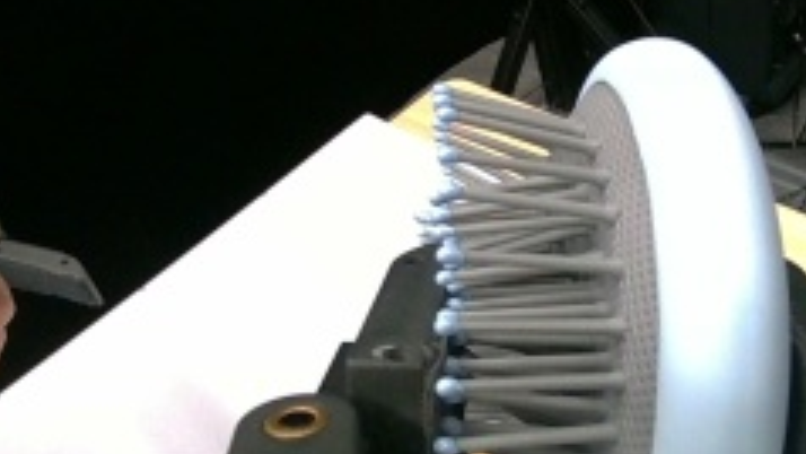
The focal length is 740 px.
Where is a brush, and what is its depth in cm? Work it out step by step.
Pixel: (611, 387)
Opposite edges: (441, 338), (787, 328)
Apparent size = √((787 - 441)² + (338 - 328)²) = 346 px
True size ≈ 3.6 cm
Depth = focal length × true size / apparent size = 740 × 3.6 / 346 = 7.7 cm
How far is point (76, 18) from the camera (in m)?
1.008
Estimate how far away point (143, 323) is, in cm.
56.9
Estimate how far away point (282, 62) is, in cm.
125.6
